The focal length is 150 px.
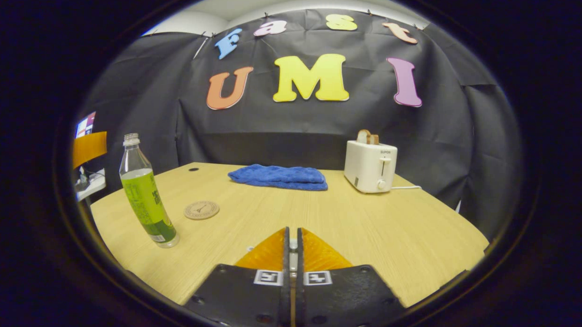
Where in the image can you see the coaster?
(201, 210)

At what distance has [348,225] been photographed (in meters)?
0.267

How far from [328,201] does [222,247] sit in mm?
296

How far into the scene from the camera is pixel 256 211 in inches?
12.88

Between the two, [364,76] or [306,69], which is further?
[306,69]

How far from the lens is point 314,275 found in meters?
0.064

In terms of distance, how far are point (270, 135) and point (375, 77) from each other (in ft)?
1.986

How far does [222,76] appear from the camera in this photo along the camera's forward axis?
0.728m

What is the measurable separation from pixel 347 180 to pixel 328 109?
1.190 ft

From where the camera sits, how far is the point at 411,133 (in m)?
0.514

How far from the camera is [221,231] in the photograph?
0.239 metres

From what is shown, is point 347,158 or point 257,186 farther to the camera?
point 347,158

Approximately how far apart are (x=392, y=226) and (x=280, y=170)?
46.8 cm

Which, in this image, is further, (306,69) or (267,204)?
(306,69)

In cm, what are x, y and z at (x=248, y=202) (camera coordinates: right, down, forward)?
(-11.3, 11.7, 37.5)

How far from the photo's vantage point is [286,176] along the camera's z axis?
0.526 meters

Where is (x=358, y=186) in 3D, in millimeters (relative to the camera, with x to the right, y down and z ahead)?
(216, 84, 442)

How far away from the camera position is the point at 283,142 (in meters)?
0.697
